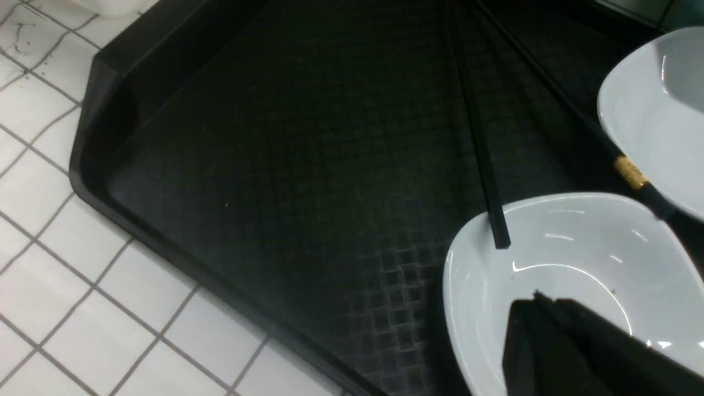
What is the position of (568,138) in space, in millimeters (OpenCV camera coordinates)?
(129, -43, 313)

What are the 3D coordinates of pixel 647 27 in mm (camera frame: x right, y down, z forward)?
(192, -121, 337)

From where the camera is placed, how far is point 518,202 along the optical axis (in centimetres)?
26.3

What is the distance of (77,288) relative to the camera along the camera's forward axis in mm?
276

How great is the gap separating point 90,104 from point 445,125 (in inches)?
8.53

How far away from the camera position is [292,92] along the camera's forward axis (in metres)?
0.33

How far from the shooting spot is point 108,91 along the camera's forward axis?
292mm

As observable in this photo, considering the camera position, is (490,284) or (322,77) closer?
(490,284)

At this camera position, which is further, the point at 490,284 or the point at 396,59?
the point at 396,59

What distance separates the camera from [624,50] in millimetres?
341

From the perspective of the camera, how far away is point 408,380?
25.4cm

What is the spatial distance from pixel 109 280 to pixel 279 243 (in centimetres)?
9.5

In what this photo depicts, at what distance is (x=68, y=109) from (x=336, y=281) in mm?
210

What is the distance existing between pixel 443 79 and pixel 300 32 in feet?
0.35

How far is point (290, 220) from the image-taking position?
290mm

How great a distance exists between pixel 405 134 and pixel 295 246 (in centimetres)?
9.9

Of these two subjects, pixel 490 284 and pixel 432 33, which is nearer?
pixel 490 284

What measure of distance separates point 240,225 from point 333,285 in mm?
65

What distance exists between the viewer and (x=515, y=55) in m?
0.34

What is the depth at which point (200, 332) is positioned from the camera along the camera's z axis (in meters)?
0.27

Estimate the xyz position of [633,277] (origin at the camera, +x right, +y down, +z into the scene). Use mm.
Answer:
(143, 37, 264)
